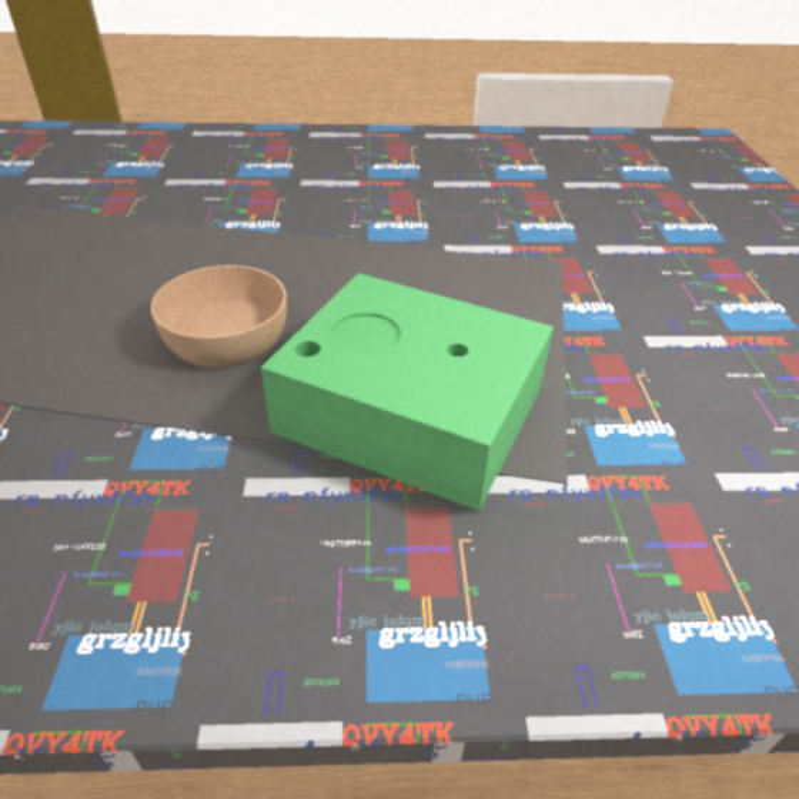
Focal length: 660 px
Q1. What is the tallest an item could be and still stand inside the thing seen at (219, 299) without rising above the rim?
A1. 31 millimeters

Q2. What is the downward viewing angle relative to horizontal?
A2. 41°

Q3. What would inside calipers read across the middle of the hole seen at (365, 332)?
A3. 49 millimeters

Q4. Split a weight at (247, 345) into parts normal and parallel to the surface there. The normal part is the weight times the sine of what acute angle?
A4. 8°

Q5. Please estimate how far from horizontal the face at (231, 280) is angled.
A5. 83°

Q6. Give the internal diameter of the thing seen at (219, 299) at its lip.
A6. 103 millimeters

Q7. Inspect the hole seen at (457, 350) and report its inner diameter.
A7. 15 millimeters

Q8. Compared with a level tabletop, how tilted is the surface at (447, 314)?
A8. 0°

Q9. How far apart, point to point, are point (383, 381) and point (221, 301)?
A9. 230 millimeters

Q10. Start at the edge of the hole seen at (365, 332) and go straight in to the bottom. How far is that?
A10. 3 millimeters

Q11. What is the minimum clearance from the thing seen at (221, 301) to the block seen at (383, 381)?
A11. 45 millimeters

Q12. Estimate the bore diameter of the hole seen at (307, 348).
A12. 18 millimeters

